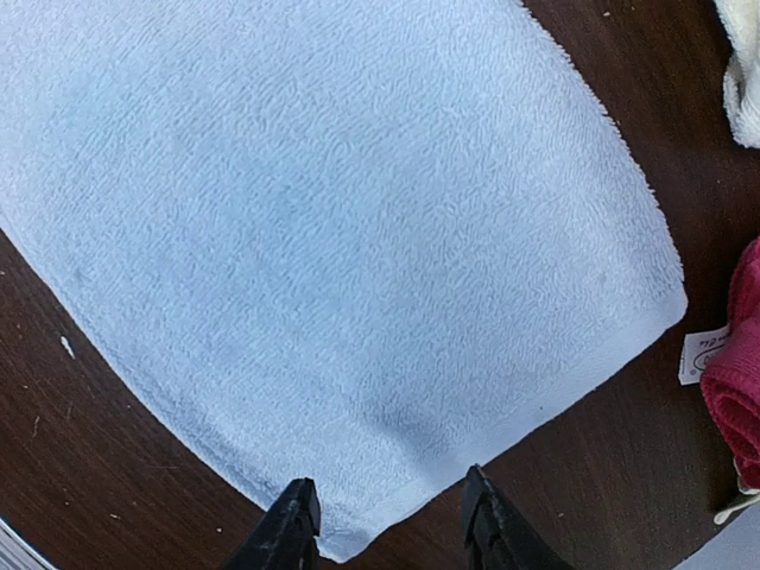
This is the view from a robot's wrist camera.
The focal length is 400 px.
sideways + vertical offset from gripper axis to the pink towel seen at column 732, row 374
Tell me briefly.
11.8 cm right and 1.7 cm up.
If the gripper moves 4 cm in the direction it points, is it still short of the pink towel seen at column 732, row 374, or not? Reply YES or NO.
NO.
Quick check: fingertips to the white towel seen at column 358, row 236, along the approach axis, how far? Tell me briefly.
Estimated 4.7 cm.
How far to the left or right of where the gripper is pointing is the white towel seen at column 358, row 236? Tell me briefly.
About 1.0 cm left, I think.
